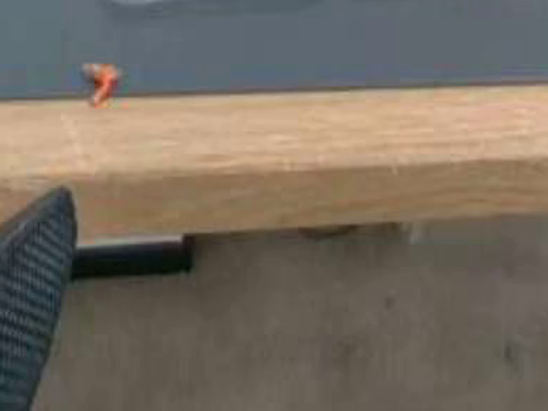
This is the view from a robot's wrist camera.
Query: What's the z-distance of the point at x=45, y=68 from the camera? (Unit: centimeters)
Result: 25.1 cm
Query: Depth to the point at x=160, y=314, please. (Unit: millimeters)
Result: 1158 mm
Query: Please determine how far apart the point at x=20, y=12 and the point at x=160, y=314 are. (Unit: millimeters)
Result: 910 mm
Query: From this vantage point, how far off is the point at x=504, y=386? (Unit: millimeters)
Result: 1081 mm
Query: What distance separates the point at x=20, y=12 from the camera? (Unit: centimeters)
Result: 27.2 cm
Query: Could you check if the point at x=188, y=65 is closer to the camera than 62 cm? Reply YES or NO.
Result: YES
